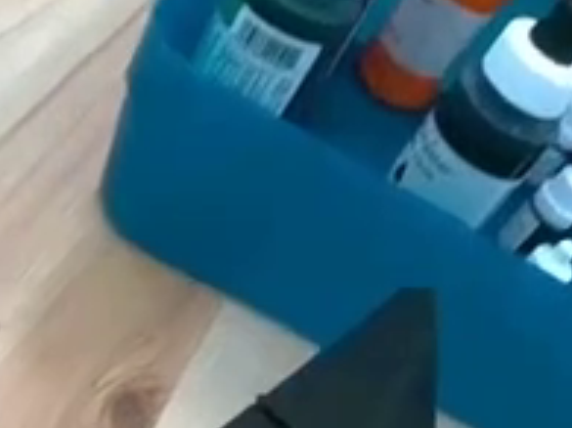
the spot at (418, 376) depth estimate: 8.6cm
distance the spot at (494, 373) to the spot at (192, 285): 9.0cm
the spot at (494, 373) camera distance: 26.4cm
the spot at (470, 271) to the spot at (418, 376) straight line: 16.1cm
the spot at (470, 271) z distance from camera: 24.4cm
